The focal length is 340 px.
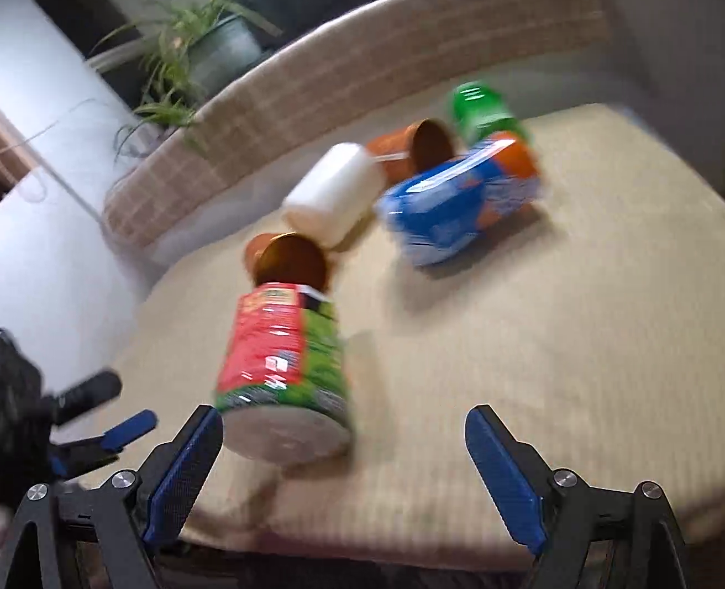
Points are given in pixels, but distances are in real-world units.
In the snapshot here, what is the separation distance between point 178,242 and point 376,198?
460mm

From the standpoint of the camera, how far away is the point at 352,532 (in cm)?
16.2

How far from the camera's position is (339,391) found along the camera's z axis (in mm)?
181

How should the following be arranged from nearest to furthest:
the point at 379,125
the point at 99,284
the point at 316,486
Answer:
the point at 316,486 < the point at 379,125 < the point at 99,284

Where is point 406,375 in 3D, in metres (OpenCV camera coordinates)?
(0.029, 0.053, 0.216)

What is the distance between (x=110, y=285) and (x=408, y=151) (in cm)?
63.6

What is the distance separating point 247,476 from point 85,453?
0.469 feet

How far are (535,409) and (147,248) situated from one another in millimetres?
740

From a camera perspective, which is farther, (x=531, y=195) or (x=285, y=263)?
(x=285, y=263)

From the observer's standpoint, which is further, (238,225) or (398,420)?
(238,225)

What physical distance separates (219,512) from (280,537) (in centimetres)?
6.1

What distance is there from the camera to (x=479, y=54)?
32.4cm

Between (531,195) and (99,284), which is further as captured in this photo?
(99,284)

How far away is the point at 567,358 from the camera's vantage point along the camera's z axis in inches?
6.64

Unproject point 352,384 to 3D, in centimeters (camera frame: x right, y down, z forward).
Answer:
(-0.6, 6.3, 23.2)

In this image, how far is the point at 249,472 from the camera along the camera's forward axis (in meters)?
0.221

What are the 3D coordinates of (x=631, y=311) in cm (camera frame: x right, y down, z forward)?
(16.6, 0.7, 16.1)

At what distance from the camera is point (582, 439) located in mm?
137

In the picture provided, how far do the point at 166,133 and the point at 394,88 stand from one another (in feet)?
2.007

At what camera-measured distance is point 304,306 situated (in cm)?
21.0

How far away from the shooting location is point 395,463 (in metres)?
0.181

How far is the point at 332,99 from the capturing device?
39.1 centimetres

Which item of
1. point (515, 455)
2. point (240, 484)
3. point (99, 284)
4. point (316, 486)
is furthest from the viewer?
point (99, 284)
